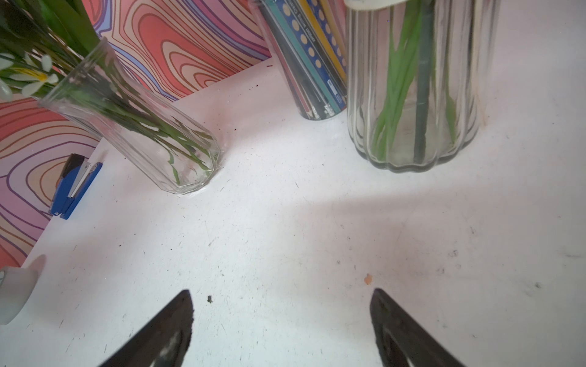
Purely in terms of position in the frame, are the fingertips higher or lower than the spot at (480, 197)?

lower

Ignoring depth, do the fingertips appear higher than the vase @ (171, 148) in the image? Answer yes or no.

no

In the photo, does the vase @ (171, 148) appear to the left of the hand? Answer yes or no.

yes

